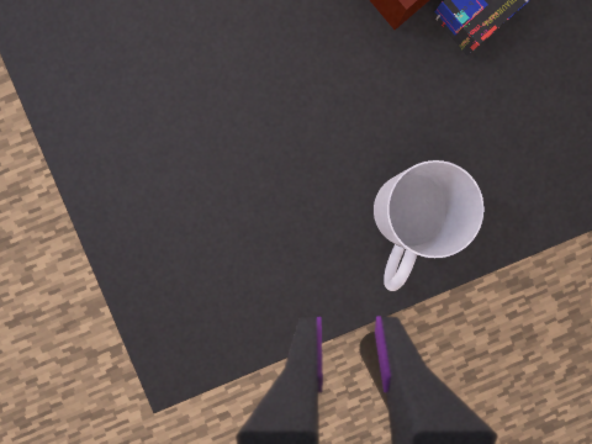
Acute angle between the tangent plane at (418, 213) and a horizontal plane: 0 deg
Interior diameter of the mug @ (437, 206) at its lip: 3 in
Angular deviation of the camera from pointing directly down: 1 deg
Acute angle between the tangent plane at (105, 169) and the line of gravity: 90 deg
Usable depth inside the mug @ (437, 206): 3 in
